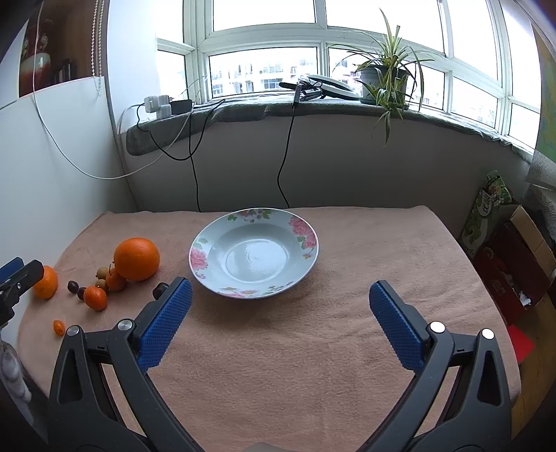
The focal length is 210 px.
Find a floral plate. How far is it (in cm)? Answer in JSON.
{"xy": [252, 253], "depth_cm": 31.4}
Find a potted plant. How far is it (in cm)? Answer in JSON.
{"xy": [385, 68], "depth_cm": 35.9}
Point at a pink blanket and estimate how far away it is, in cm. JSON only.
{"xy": [298, 369], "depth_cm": 17.0}
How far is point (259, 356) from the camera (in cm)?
18.5
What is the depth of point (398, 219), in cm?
36.7
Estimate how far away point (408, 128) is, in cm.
43.5
